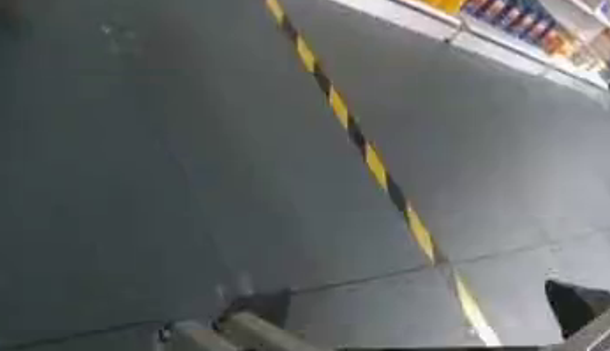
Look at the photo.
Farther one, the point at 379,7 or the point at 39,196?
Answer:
The point at 379,7.
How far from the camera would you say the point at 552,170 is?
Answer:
2.05 meters.
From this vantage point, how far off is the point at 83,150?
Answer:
0.83 meters.
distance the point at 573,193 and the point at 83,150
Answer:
1.75 meters.
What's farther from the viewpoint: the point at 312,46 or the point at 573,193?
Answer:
The point at 573,193.
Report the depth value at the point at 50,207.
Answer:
0.74 meters.
